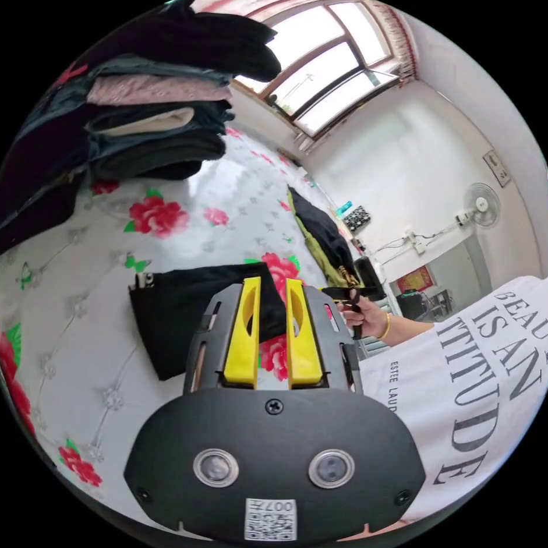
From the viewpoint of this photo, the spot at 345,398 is 5 centimetres away.
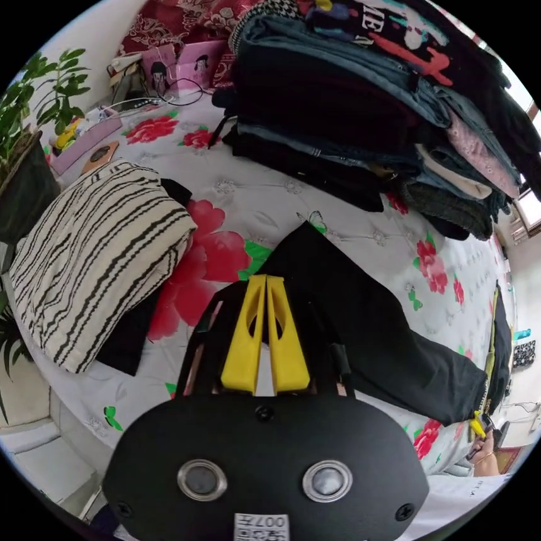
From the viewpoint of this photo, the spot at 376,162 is 21 centimetres away.
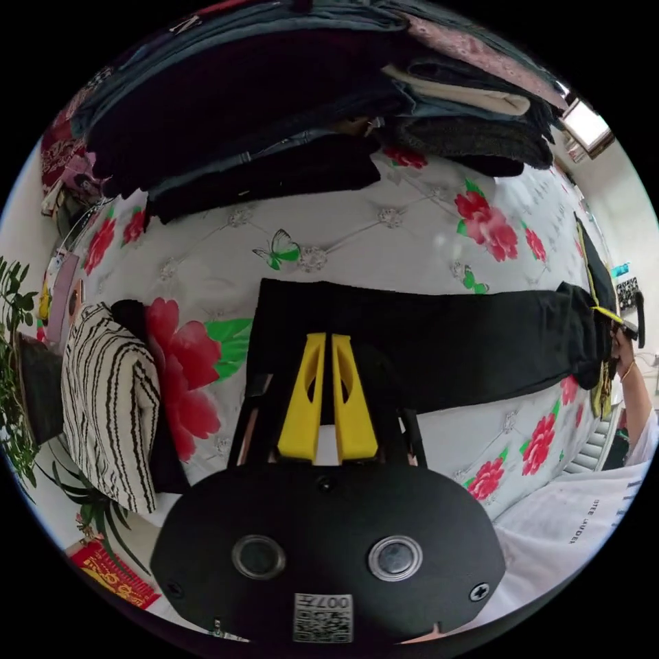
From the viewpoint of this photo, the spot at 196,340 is 15 centimetres away.
